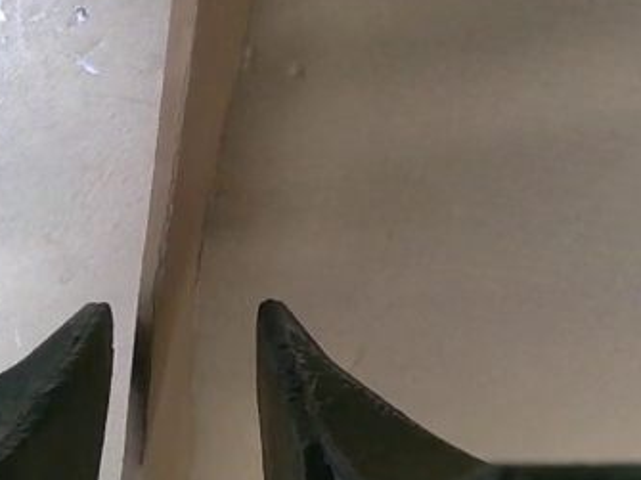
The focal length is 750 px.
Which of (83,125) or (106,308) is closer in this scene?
(106,308)

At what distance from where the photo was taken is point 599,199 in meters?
0.206

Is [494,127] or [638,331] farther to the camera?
[638,331]

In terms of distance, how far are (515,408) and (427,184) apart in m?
0.071

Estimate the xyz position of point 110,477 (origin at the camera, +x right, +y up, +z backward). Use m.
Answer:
(-0.063, -0.071, -0.220)

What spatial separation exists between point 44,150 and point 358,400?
12.6 centimetres

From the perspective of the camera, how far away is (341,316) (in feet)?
0.707

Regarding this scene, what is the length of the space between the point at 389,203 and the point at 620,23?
7.1 cm

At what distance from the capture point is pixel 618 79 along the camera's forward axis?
0.193m

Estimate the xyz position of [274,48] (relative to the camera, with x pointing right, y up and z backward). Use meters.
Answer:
(-0.012, 0.048, -0.186)

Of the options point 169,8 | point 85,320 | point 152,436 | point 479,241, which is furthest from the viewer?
point 479,241

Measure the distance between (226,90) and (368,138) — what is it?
0.043 meters

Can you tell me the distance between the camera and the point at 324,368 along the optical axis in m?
0.109

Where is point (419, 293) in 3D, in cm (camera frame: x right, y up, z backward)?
(2.7, -1.5, -21.5)

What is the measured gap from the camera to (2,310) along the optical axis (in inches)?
7.82

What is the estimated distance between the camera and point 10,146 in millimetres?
185

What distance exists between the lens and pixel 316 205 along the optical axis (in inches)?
8.04

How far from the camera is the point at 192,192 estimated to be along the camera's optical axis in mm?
159

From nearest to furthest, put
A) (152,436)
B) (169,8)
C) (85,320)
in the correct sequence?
(85,320) → (152,436) → (169,8)

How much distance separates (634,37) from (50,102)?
146mm

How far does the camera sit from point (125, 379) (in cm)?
21.2

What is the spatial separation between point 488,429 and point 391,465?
6.32 inches

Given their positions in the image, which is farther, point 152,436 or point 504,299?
point 504,299
